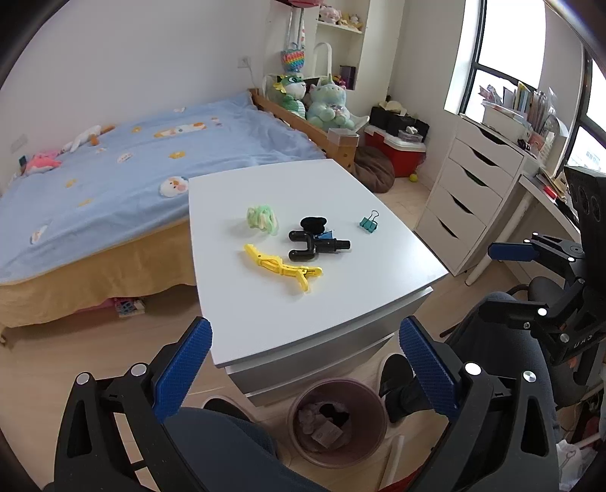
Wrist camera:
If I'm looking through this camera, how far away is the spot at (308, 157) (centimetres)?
60.0 cm.
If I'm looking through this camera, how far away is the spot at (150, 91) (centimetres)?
92.4 cm.
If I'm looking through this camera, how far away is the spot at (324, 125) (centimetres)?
114.1 cm.
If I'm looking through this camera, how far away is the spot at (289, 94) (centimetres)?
104.0 cm.
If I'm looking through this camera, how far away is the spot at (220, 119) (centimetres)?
100.6 cm.
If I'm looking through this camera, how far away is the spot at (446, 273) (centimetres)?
31.7 cm.
